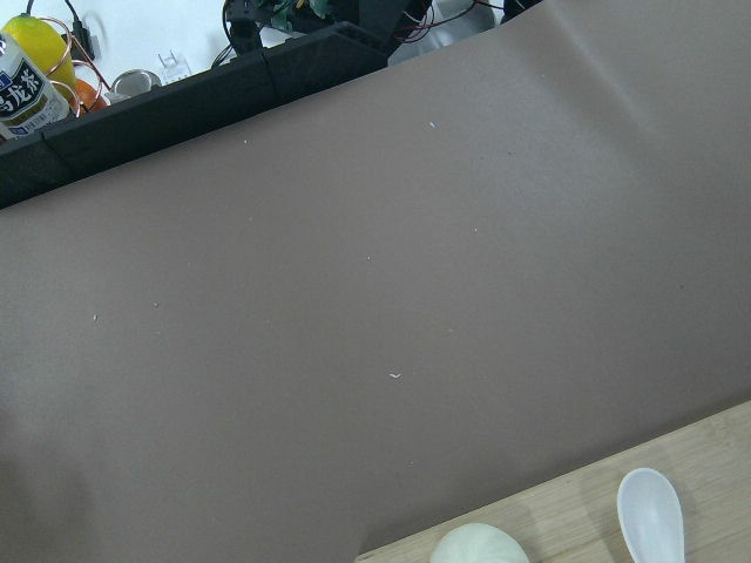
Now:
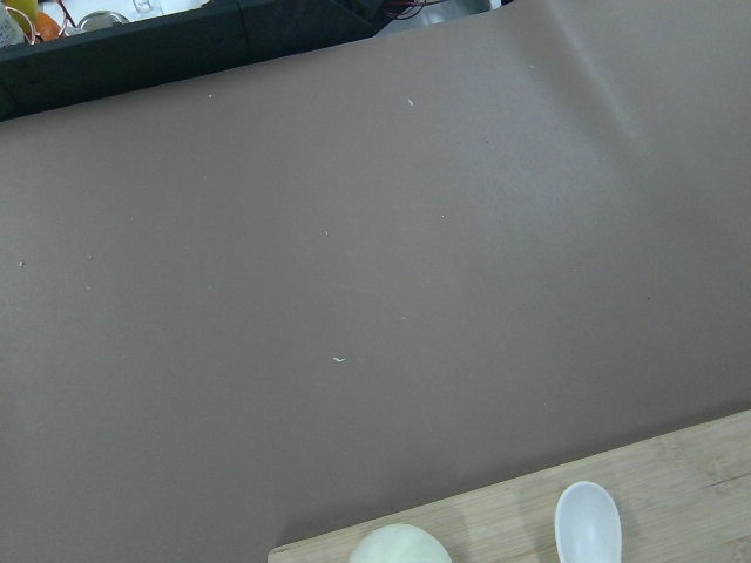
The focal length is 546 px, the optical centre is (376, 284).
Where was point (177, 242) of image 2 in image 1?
[233, 281]
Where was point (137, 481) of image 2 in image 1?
[225, 506]
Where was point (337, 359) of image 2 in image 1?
[393, 375]
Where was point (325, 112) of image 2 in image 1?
[353, 143]
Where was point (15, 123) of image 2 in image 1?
[72, 188]
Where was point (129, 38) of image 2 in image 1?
[167, 99]
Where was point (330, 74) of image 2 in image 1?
[353, 107]
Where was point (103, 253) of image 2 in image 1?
[167, 300]
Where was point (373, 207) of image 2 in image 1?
[409, 228]
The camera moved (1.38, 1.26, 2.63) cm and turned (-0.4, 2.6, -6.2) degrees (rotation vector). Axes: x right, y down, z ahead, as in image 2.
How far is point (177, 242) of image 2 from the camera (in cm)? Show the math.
Match in image 1: (233, 281)
Lens distortion: small
With the camera's turn undone = (233, 281) rotated by (0.4, -2.6, 6.2) degrees = (208, 260)
Shift in x = 208 - 177 = 31 px
Pixels from centre = 208 - 376 = -168 px
Depth = (focal length * move right - pixels from centre * move ahead) / shift = (546 * 1.38 - (-168) * 2.63) / 31 = (753.48 - (-441.84)) / 31 = 1195.32 / 31 = 38.6 cm
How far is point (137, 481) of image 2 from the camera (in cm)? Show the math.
Match in image 1: (225, 506)
Lens distortion: small
With the camera's turn undone = (225, 506) rotated by (0.4, -2.6, 6.2) degrees = (175, 486)
Shift in x = 175 - 137 = 38 px
Pixels from centre = 175 - 376 = -201 px
Depth = (focal length * move right - pixels from centre * move ahead) / shift = (546 * 1.38 - (-201) * 2.63) / 38 = (753.48 - (-528.63)) / 38 = 1282.11 / 38 = 33.7 cm
